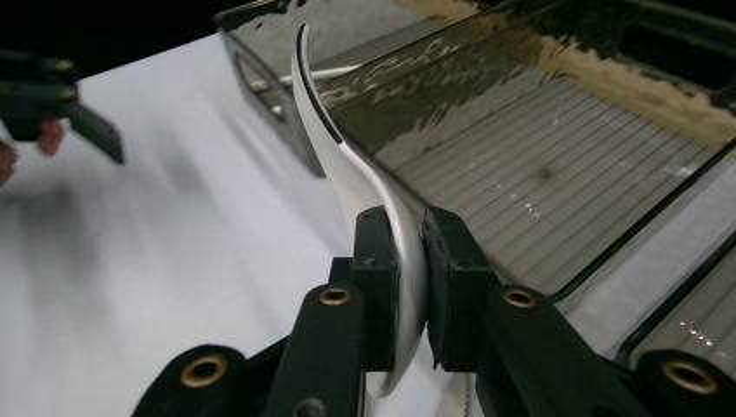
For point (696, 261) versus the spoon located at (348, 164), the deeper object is point (696, 261).
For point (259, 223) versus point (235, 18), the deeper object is point (235, 18).
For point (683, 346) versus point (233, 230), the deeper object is point (233, 230).
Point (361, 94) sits 25 centimetres from the camera.
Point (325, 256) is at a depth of 24 centimetres.
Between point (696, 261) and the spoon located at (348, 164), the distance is 23 centimetres.
